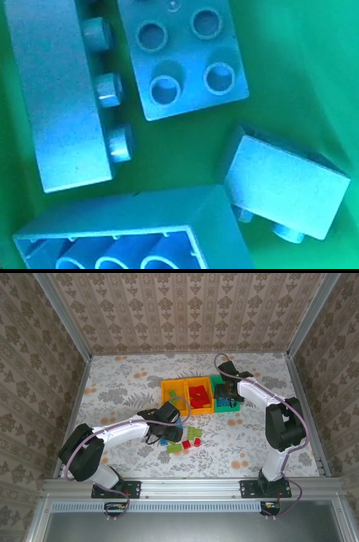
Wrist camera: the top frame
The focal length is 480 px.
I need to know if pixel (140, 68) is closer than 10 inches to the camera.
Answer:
yes
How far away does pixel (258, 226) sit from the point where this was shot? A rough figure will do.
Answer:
approx. 6 inches
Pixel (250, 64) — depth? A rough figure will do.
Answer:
approx. 6 inches
